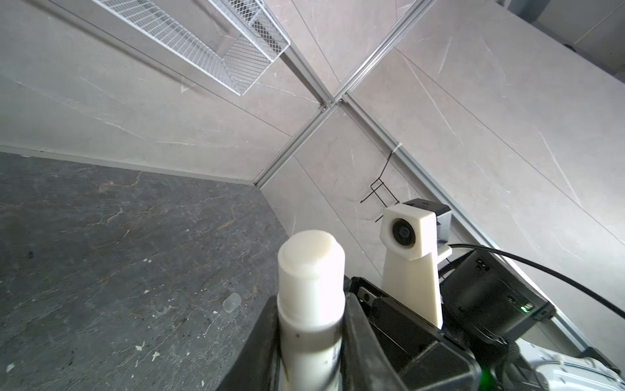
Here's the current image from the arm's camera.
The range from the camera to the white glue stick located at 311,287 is 0.066 m.
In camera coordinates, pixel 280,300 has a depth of 0.073 m.
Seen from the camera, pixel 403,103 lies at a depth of 0.725 m.
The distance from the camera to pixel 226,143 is 0.654 m.
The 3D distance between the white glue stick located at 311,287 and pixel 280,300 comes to 0.015 m.
